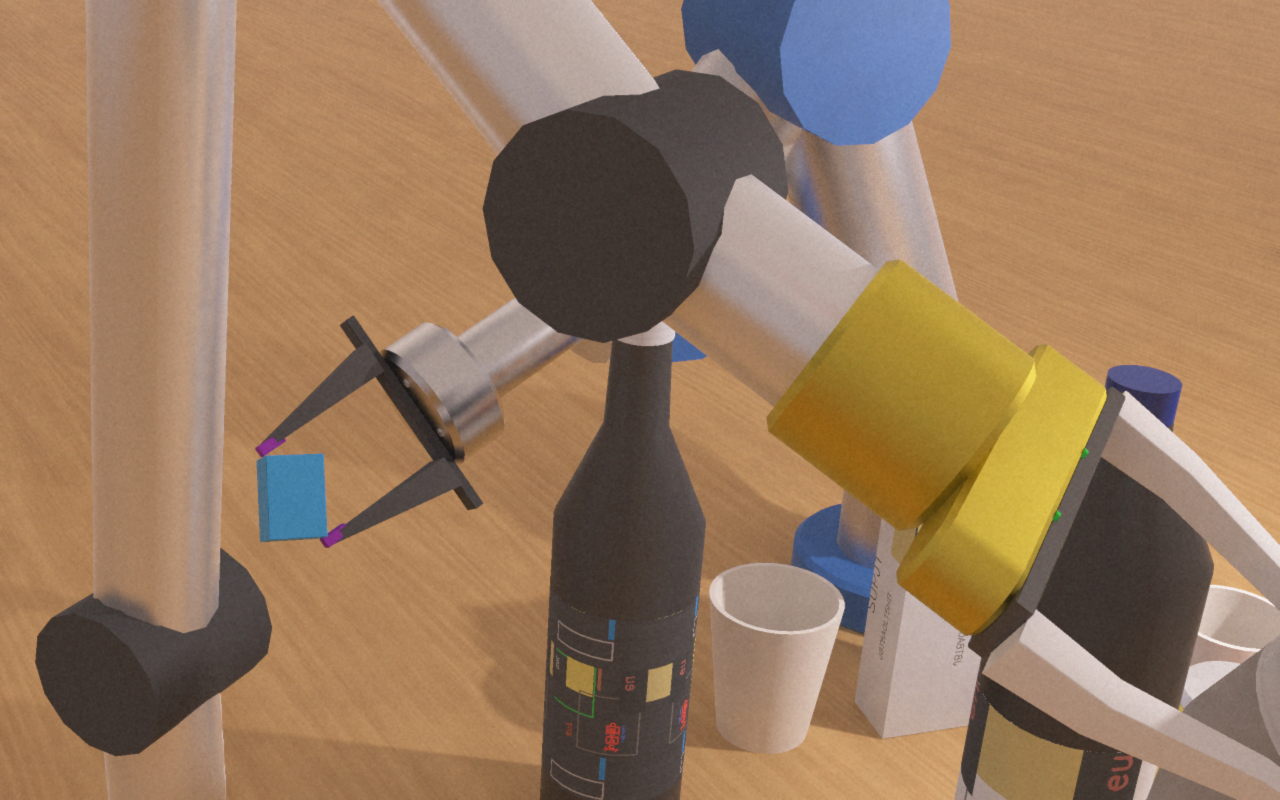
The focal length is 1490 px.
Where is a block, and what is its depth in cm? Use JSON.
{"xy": [291, 497], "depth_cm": 81.8}
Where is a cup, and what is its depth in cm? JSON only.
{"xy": [770, 662], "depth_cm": 84.1}
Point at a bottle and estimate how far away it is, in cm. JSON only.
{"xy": [624, 596], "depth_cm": 71.5}
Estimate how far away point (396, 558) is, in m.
1.054
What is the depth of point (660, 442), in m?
0.710
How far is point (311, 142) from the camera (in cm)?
207.3
